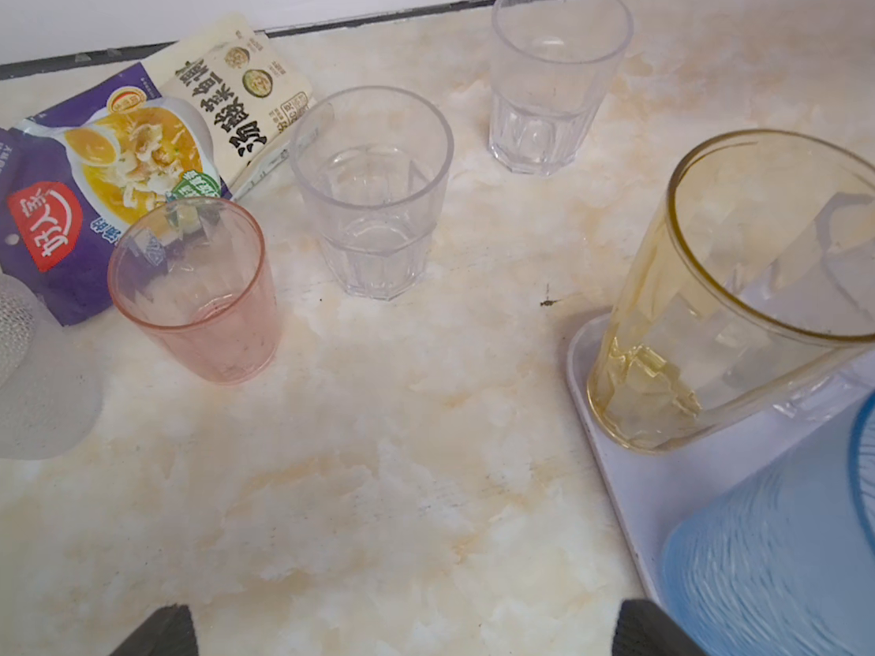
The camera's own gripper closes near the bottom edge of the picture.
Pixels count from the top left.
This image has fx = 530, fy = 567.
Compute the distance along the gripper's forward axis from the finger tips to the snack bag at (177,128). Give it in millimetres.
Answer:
approx. 335 millimetres
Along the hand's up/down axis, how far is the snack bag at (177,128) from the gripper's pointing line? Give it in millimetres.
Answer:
up: 41 millimetres
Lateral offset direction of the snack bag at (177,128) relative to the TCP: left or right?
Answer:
left
